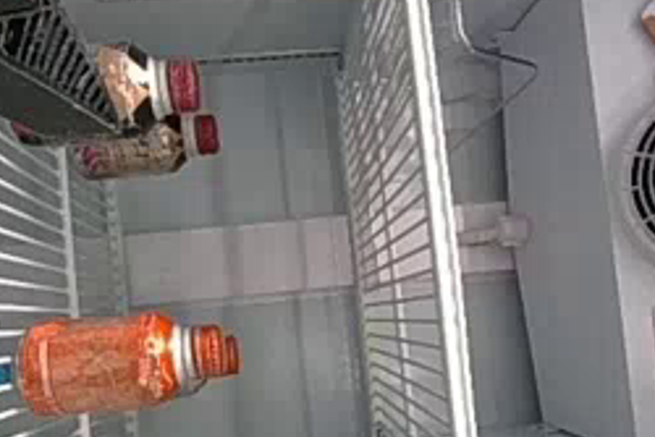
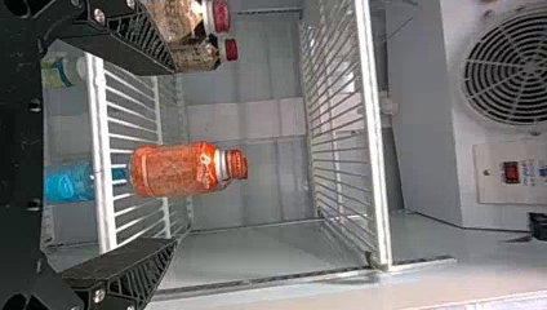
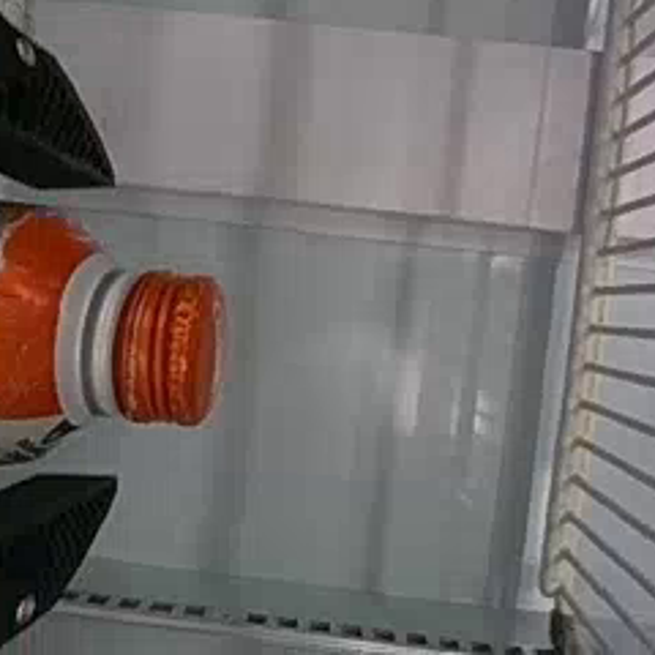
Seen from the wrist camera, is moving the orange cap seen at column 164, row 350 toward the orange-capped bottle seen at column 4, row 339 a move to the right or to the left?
left
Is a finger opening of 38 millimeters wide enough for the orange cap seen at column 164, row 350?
yes
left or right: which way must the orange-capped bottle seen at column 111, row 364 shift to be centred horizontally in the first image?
right
